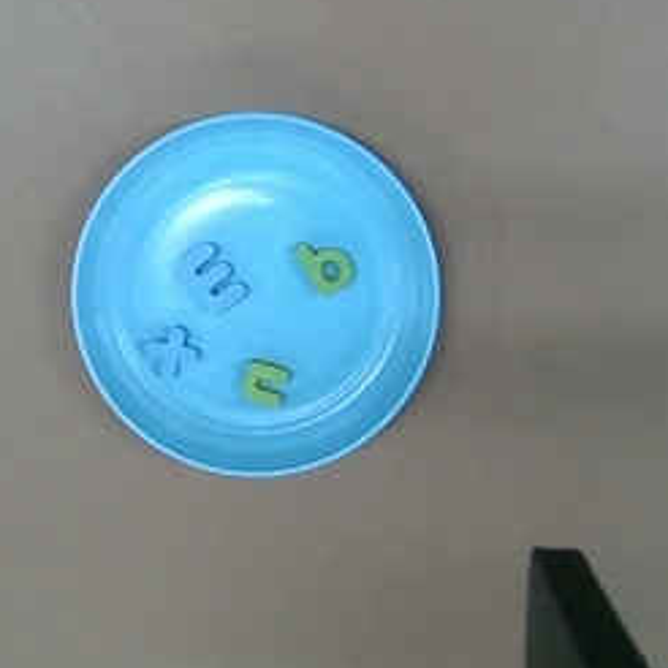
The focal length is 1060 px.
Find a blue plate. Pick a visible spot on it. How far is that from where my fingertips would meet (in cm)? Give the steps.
Where the fingertips would meet: pixel (216, 607), depth ≈ 16.4 cm
Blue plate: pixel (126, 362), depth ≈ 59.1 cm
Forward = object depth − fingertip depth = 59.1 − 16.4 = 42.7 cm
Right of the fingertips ≈ -7.7 cm
Down from the fingertips ≈ 2.3 cm
Total distance = √(forward² + right² + down²) = √(42.7² + (-7.7)² + 2.3²) = 43.4 cm
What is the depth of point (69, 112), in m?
0.588
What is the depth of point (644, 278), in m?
0.595
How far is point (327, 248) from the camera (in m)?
0.588
